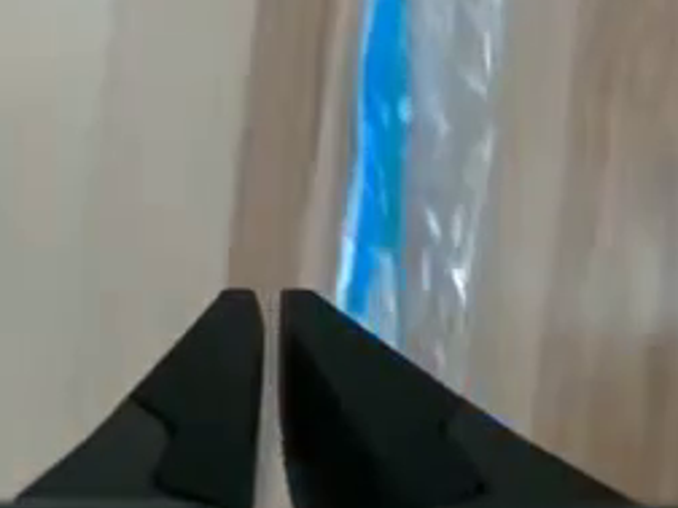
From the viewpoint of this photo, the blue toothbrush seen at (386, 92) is 16.1 cm away.
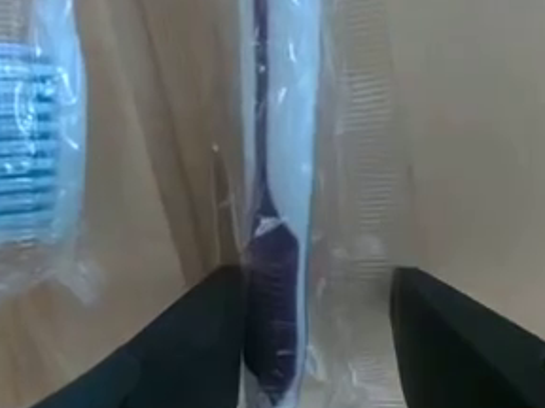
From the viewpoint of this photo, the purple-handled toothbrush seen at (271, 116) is 10.8 cm away.
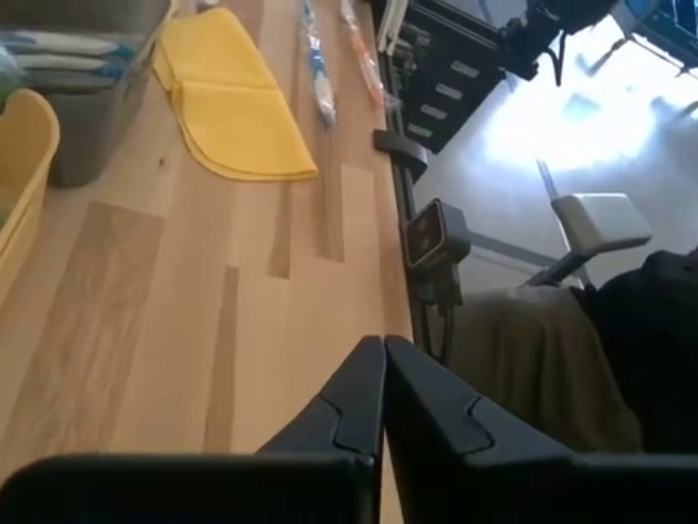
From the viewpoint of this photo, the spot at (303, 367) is 29.6 cm away.
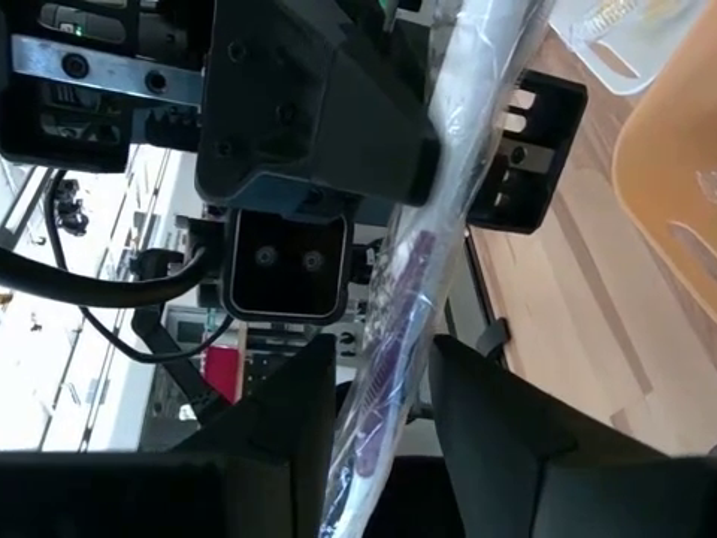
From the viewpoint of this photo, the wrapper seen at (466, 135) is 8.8 cm away.
